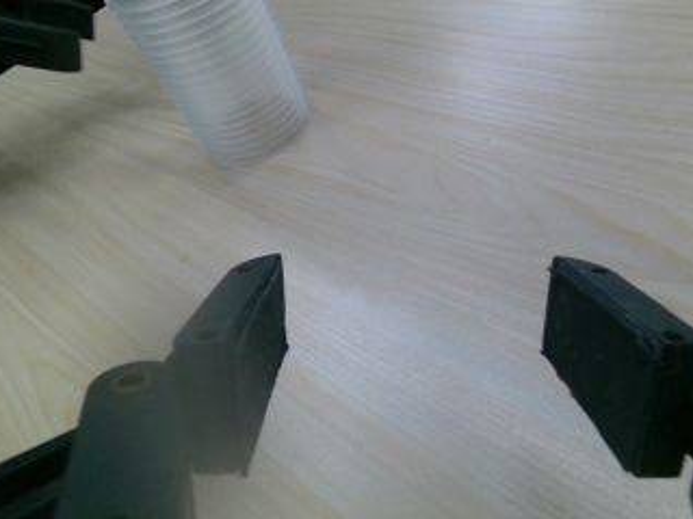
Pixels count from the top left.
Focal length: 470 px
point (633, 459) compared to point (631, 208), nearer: point (633, 459)
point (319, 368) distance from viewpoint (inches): 7
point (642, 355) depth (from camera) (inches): 3
